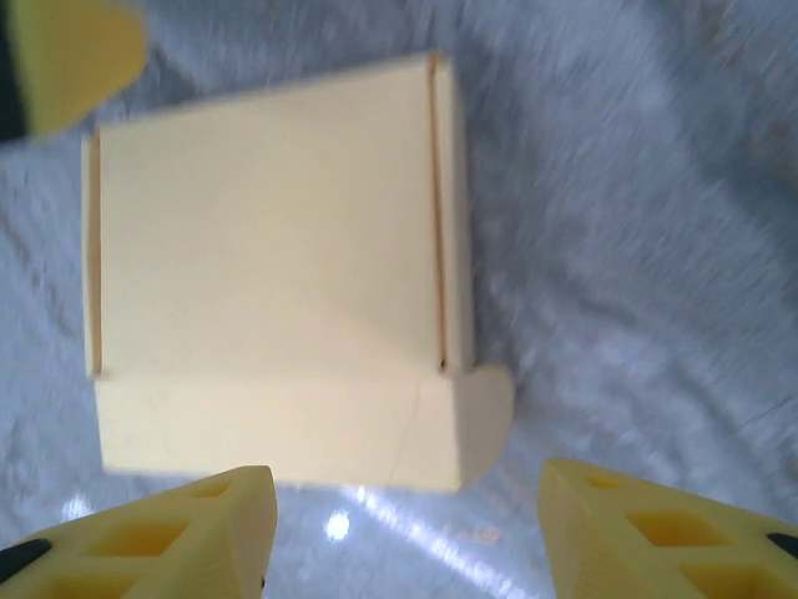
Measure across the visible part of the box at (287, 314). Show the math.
Real size ≈ 14.3 cm
Opposite edges: (246, 94), (319, 483)
Apparent size = sqrt((319 - 246)^2 + (483 - 94)^2) = 396 px
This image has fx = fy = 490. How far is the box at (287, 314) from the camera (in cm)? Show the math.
Depth = focal length * real size / apparent size = 490 * 14.3 / 396 = 17.7 cm
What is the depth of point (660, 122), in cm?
17.7
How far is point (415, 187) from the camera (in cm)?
15.8
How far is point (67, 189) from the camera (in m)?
0.26
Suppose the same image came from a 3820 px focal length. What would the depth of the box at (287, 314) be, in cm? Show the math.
Depth = focal length * real size / apparent size = 3820 * 14.3 / 396 = 137.9 cm
